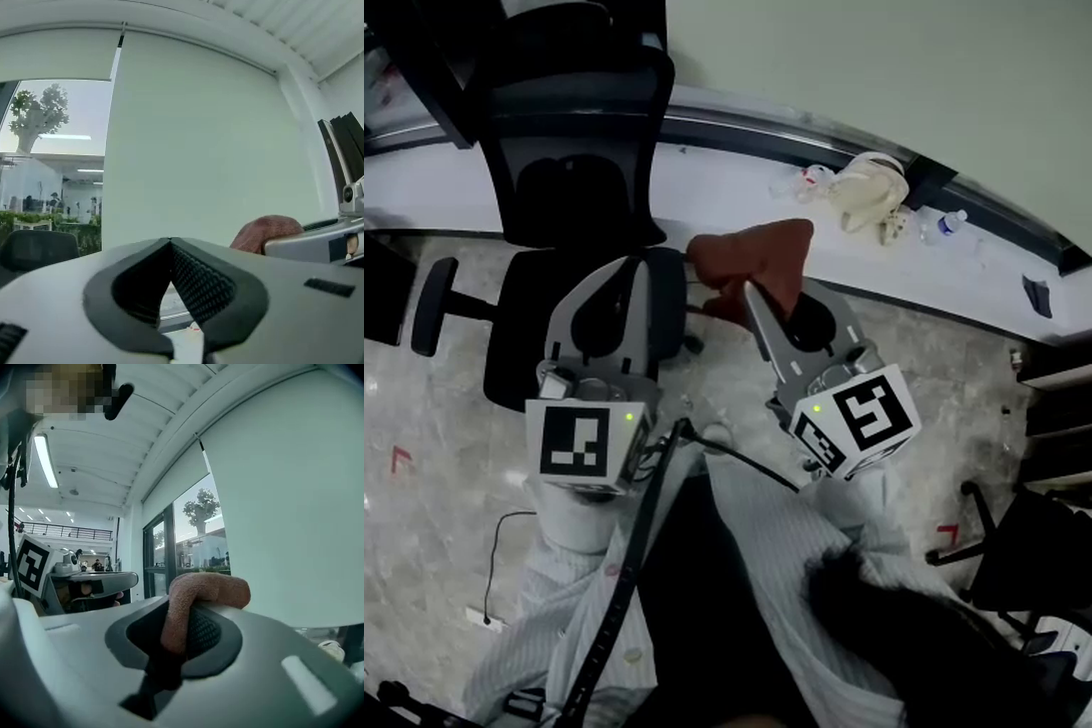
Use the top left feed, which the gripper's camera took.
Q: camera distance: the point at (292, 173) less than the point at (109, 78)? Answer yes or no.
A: no
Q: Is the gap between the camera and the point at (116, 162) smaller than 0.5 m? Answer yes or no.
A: no
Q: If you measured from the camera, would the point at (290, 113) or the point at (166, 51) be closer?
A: point at (166, 51)
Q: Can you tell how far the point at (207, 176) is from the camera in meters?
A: 0.867
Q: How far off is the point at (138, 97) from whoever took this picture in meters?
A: 0.809
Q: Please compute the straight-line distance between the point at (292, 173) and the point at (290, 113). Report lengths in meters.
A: 0.721
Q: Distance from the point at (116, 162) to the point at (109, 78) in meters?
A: 0.590
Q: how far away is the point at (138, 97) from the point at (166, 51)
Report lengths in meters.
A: 0.586
